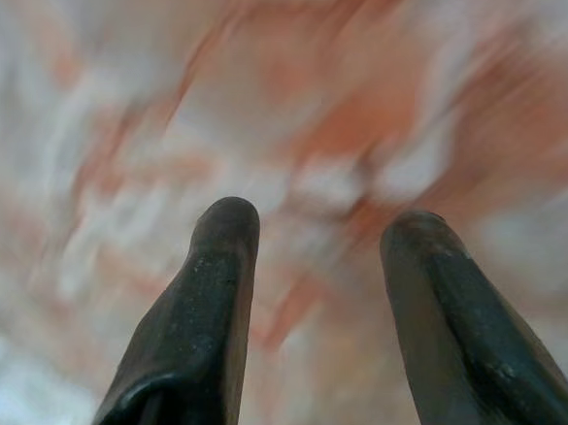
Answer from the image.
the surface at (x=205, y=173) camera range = 7.0 inches
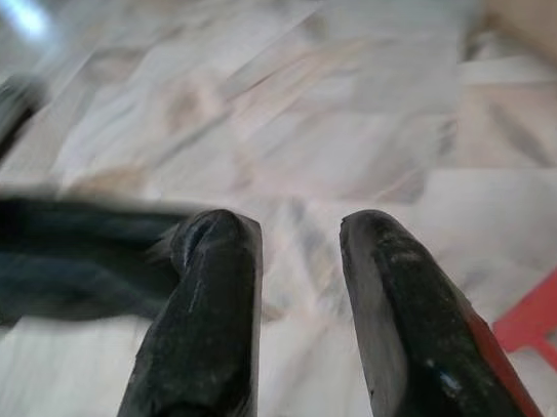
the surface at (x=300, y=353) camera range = 35.0 inches
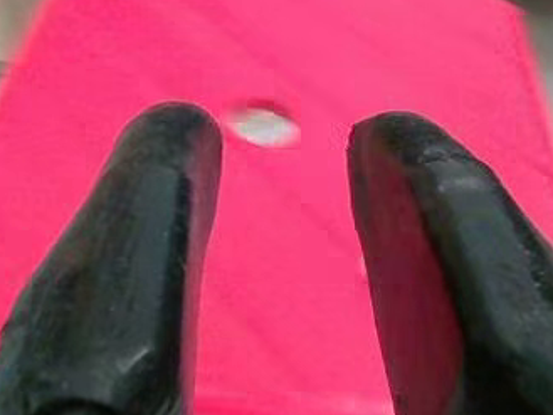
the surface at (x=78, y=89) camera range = 11.9 inches
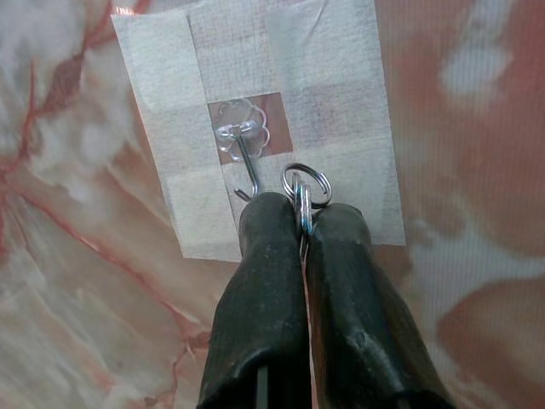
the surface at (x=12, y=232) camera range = 8.2 inches
